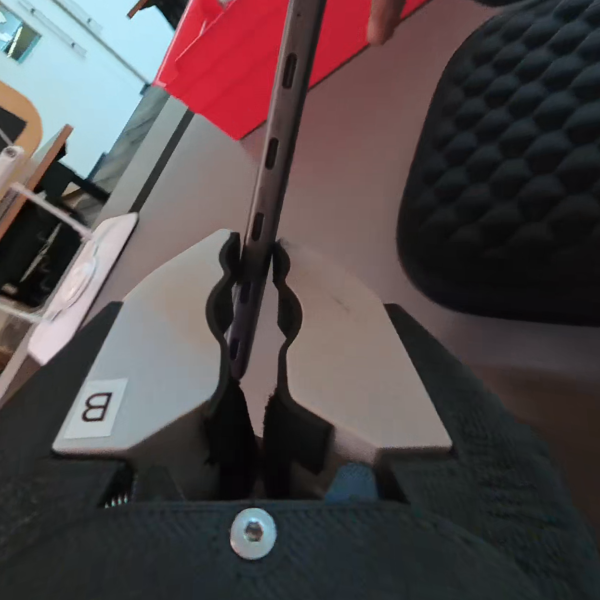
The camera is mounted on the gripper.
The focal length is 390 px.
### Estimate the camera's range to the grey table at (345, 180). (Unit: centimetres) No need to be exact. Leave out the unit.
27

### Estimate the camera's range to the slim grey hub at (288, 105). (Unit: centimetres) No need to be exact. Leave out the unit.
10

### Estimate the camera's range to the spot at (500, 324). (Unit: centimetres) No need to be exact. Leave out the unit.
17

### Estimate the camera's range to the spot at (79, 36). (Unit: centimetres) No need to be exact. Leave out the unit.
394

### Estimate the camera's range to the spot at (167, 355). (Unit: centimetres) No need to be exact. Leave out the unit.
8

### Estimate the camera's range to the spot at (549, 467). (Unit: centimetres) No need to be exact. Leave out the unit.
7

